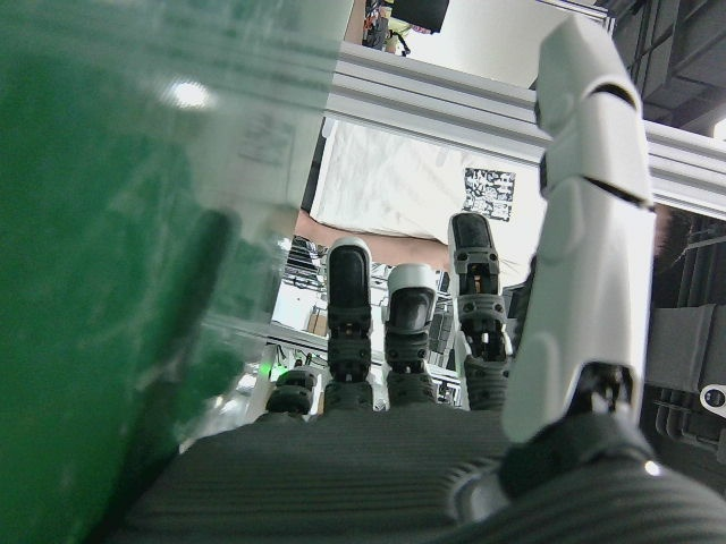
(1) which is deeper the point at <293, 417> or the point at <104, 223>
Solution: the point at <293, 417>
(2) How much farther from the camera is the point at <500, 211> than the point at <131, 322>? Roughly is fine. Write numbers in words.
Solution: one hundred fourteen centimetres
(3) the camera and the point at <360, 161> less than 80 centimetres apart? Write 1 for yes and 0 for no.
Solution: 0
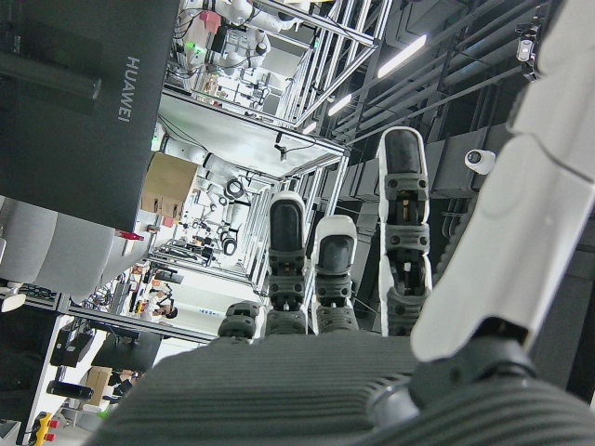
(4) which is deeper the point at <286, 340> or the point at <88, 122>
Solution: the point at <88, 122>
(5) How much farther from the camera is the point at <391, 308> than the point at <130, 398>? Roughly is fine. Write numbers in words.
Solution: eight centimetres
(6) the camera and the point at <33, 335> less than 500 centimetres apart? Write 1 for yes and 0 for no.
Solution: 1
